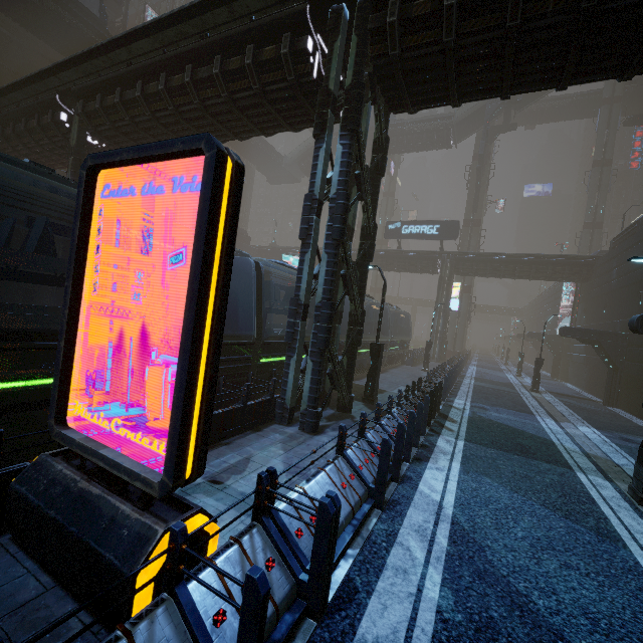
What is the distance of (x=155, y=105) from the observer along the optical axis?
40.5 feet

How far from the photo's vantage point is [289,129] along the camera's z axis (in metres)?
12.0

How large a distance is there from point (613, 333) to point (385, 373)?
1501cm

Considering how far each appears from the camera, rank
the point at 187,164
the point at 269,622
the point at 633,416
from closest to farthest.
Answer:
1. the point at 269,622
2. the point at 187,164
3. the point at 633,416

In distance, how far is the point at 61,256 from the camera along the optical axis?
15000mm

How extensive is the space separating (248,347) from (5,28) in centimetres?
4352

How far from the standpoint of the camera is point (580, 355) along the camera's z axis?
1190 inches

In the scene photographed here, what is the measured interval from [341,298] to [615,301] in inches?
1033

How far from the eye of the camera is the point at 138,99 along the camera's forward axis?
12672mm

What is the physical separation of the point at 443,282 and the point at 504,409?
24.7 meters

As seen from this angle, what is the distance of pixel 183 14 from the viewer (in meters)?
10.1

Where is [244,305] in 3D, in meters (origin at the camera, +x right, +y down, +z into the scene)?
(-2.44, -0.49, 10.20)

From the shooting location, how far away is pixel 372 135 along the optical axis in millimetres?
44844

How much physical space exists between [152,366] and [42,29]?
119ft

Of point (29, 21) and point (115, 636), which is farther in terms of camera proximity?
point (29, 21)

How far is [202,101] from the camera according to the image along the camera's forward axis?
11555 millimetres

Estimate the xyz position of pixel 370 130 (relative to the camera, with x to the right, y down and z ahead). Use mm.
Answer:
(6768, -26584, 44656)

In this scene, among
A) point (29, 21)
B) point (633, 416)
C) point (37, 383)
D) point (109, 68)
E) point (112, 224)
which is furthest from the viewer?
point (29, 21)

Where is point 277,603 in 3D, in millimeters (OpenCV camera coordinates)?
(-439, 2833, 3232)

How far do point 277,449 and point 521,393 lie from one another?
20.4m

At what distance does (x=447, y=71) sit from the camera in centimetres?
841

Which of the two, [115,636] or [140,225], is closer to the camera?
[115,636]

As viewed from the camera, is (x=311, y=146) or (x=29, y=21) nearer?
(x=29, y=21)
